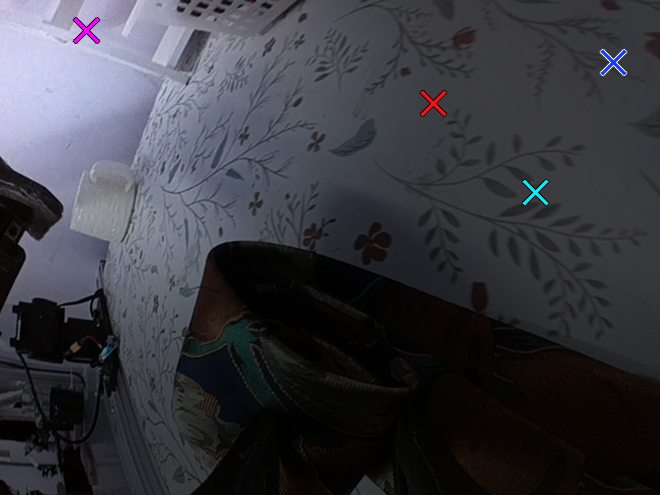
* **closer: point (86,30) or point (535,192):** point (535,192)
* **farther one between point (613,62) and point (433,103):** point (433,103)
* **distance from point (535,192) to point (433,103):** 5.6 centimetres
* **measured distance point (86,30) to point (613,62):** 71.5 centimetres
